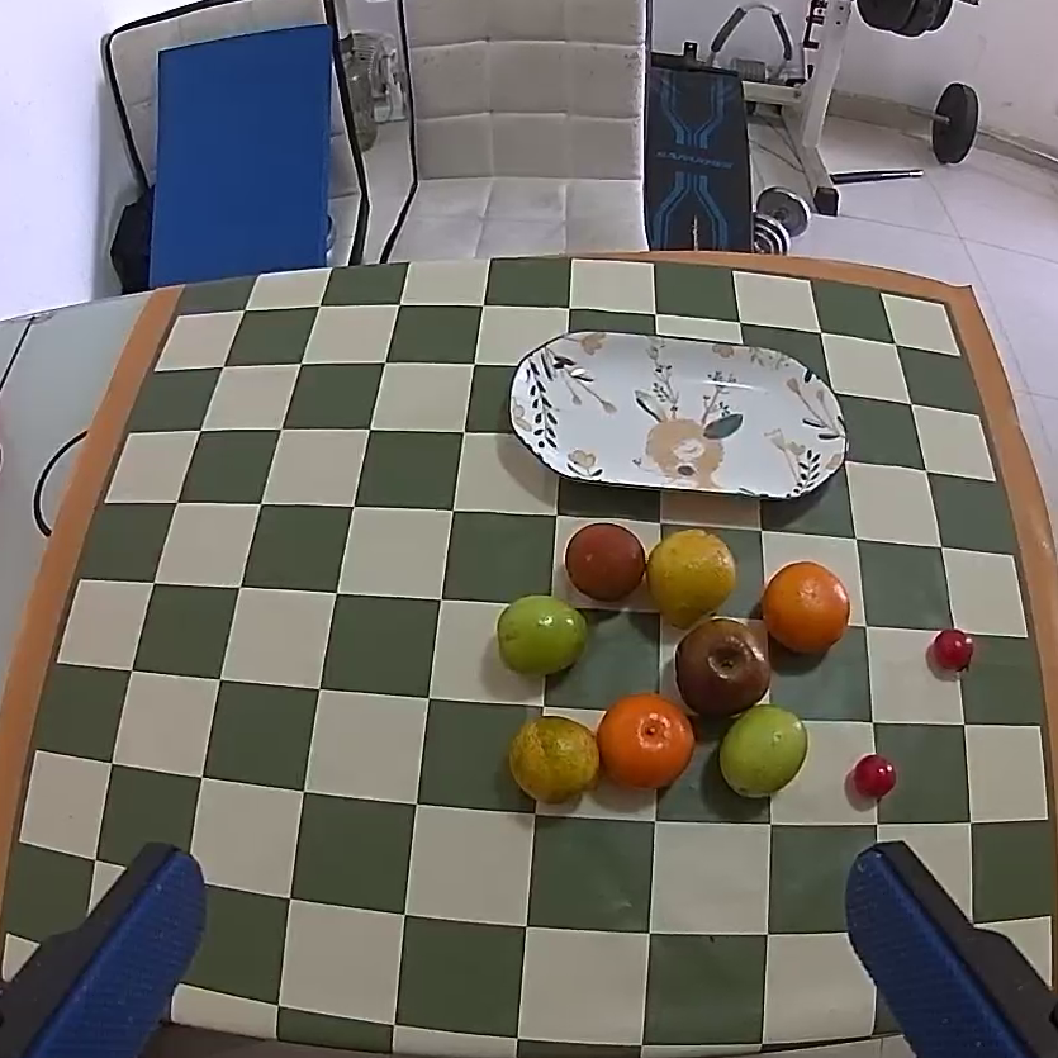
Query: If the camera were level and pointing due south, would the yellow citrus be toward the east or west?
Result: west
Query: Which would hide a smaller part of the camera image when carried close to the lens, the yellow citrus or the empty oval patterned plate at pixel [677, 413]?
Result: the yellow citrus
